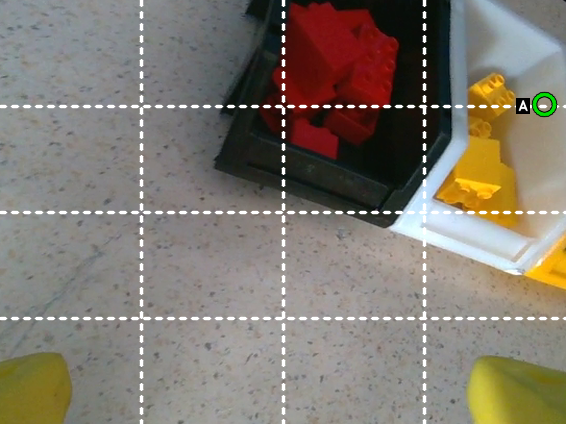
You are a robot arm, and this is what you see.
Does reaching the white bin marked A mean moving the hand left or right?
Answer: right
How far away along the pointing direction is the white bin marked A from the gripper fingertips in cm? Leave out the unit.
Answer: 26.4
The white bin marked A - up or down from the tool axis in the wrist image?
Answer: up
